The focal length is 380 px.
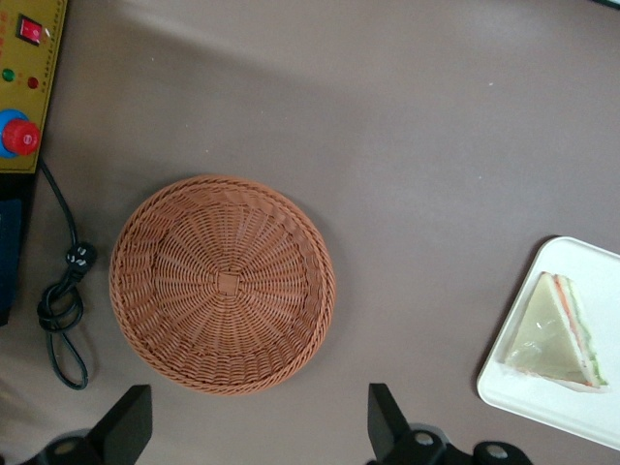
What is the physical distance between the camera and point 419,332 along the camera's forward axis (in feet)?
1.777

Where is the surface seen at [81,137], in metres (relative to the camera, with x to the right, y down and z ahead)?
(-0.317, -0.138, 0.513)

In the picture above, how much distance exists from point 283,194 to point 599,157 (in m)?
0.427

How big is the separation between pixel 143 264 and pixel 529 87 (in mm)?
567

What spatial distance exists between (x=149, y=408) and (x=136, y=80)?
0.484 meters

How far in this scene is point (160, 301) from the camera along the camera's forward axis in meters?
0.528

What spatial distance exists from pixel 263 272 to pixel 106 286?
236mm

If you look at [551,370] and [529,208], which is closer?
[551,370]

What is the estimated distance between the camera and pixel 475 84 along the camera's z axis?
0.490 metres

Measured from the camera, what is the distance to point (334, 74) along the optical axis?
493mm

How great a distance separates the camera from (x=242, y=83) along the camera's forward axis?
49.8 centimetres

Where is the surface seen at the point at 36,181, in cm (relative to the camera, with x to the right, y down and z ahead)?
(-38.6, -7.8, 52.2)

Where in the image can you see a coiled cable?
[64, 309]

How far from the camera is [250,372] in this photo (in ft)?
1.696

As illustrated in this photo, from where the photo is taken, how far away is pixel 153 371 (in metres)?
0.561

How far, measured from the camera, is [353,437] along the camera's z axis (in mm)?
568

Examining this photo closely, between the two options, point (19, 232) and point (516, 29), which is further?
point (19, 232)

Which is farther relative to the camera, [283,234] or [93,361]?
[93,361]
